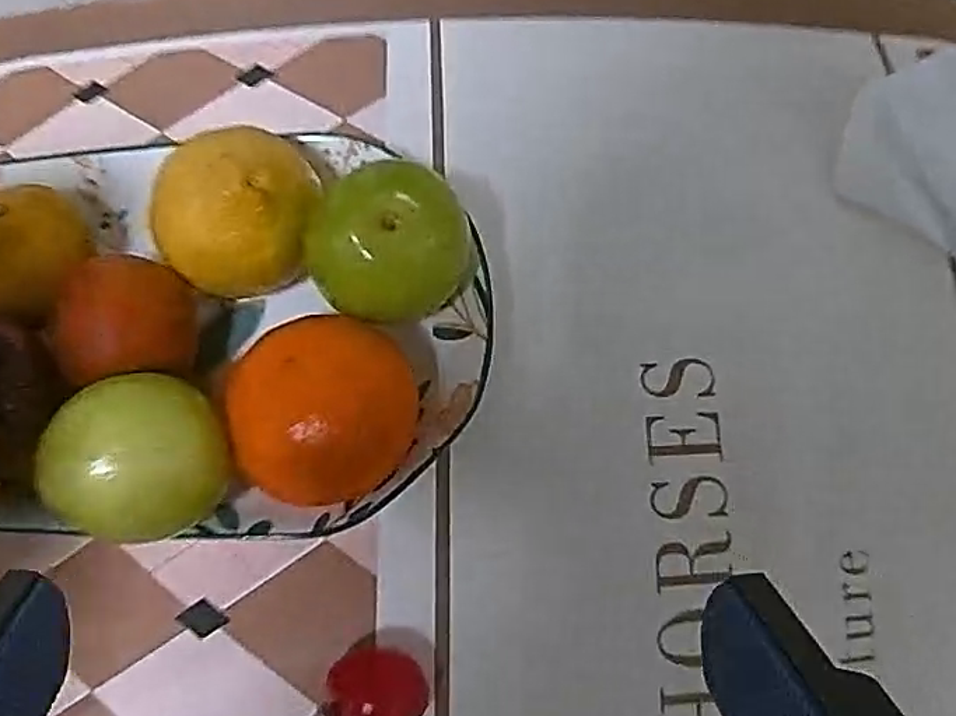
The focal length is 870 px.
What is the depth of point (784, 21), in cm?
37.8
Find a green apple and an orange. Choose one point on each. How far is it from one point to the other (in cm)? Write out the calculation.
Green apple: at (391, 237), depth ≈ 26.7 cm
Orange: at (321, 407), depth ≈ 25.8 cm
Offset across the image ≈ 5.6 cm
Depth offset = 26.7 - 25.8 = 0.9 cm
Straight-line distance = √(offset across the image² + depth offset²) = √(5.6² + 0.9²) = 5.7 cm
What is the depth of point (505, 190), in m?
0.351
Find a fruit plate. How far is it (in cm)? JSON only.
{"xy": [111, 186], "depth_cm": 34.7}
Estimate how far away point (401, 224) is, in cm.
26.8
